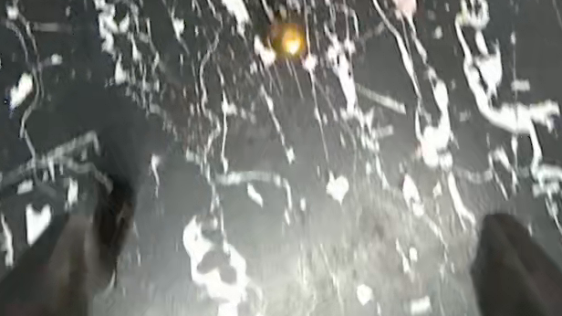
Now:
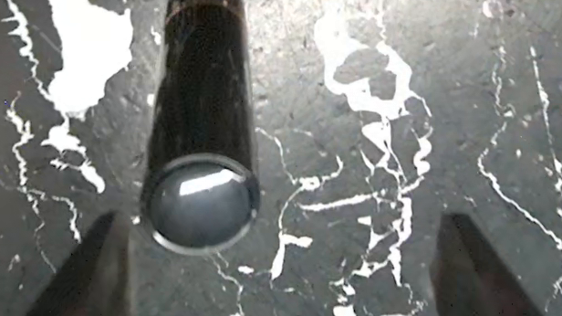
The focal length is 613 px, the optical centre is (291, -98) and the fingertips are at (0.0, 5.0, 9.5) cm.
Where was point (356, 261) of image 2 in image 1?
out of view
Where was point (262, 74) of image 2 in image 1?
[151, 271]
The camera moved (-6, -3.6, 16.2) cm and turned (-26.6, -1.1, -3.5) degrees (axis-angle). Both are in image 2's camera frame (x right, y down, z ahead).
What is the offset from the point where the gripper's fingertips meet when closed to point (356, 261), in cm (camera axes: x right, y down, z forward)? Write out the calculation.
Same point in image 1: out of view, so can't triangulate
Depth by eye ≈ 21.3 cm
Right of the camera ≈ 2.3 cm
Down from the camera ≈ 11.7 cm
Offset = (right, down, depth) − fingertips = (2.3, 11.7, 21.3) − (0.0, 5.0, 9.5) = (2.3, 6.7, 11.8) cm
Would the fingertips close on that exact spot? no
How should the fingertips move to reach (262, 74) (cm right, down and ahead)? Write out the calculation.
Same point in image 1: (151, 271)
Lens distortion: small, but non-square pixels can throw off triangulation
Depth by eye ≈ 18.5 cm
Right of the camera ≈ -0.9 cm
Down from the camera ≈ 4.9 cm
Offset = (right, down, depth) − fingertips = (-0.9, 4.9, 18.5) − (0.0, 5.0, 9.5) = (-0.9, -0.1, 9.0) cm
Would the fingertips close on that exact spot? no
